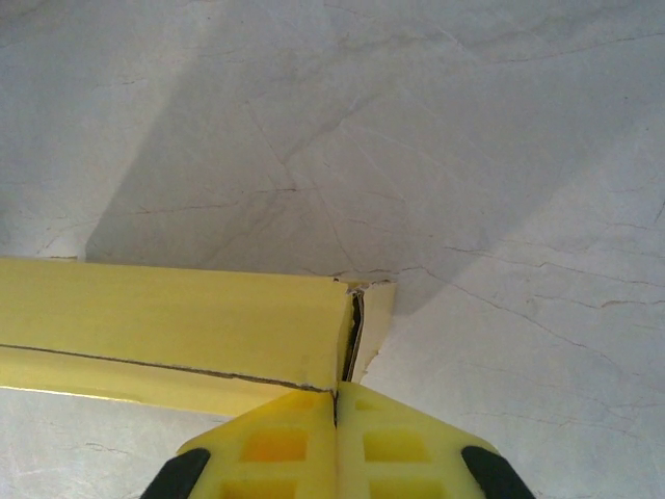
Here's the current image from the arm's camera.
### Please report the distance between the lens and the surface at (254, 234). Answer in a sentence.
Seen from the camera, the surface at (254, 234) lies at a depth of 23.9 centimeters.

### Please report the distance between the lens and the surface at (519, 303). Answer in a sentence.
Seen from the camera, the surface at (519, 303) lies at a depth of 21.0 centimeters.

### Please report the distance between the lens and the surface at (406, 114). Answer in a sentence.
Seen from the camera, the surface at (406, 114) lies at a depth of 21.7 centimeters.

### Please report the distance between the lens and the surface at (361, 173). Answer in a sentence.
Seen from the camera, the surface at (361, 173) lies at a depth of 22.4 centimeters.

